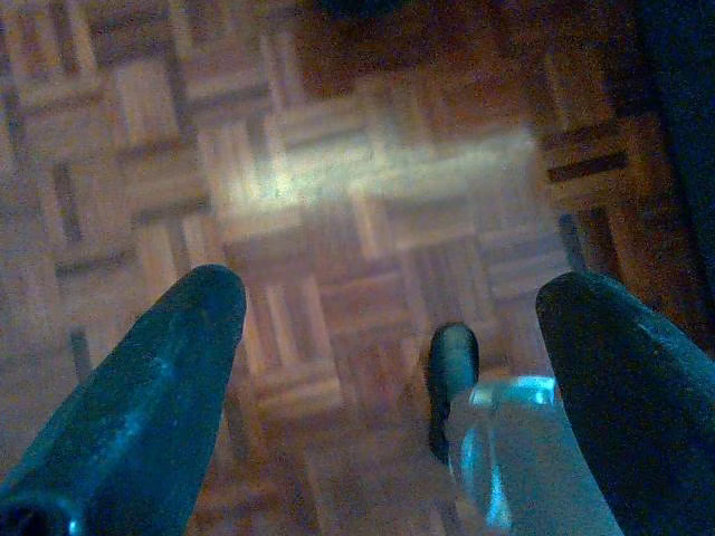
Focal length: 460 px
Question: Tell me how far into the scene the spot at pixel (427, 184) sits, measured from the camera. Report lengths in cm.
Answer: 69.1 centimeters

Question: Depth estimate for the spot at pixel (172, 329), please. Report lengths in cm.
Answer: 7.0 centimeters

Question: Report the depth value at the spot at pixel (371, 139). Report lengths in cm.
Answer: 69.4 centimeters

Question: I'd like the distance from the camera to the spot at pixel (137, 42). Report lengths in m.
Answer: 0.709 meters

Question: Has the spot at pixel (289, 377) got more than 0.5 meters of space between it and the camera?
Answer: yep

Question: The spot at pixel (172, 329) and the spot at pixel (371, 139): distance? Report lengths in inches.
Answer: 26.0 inches

